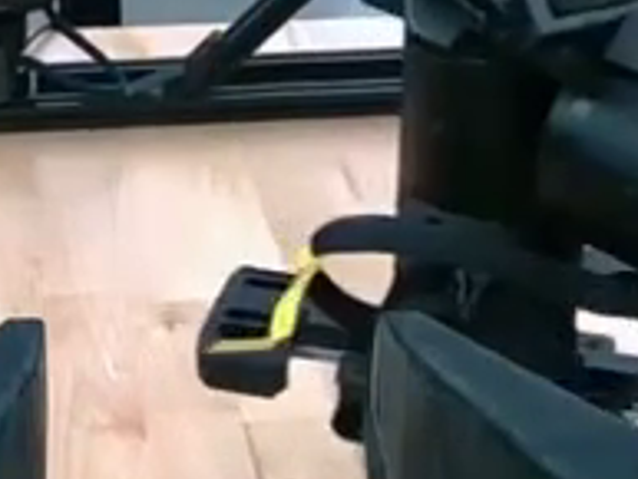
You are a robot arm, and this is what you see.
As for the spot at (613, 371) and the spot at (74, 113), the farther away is the spot at (74, 113).
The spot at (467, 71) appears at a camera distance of 0.299 m.
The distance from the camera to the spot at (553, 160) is 0.280 m.
